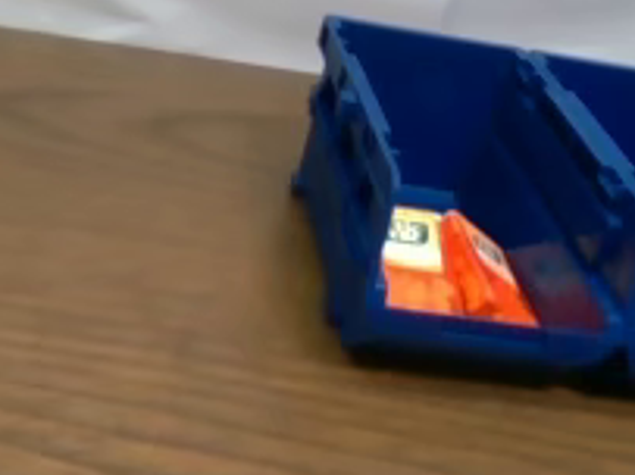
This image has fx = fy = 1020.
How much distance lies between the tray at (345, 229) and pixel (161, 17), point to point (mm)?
Around 245 mm
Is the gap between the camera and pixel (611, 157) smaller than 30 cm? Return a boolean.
False
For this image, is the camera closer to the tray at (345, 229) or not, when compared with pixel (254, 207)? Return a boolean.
True
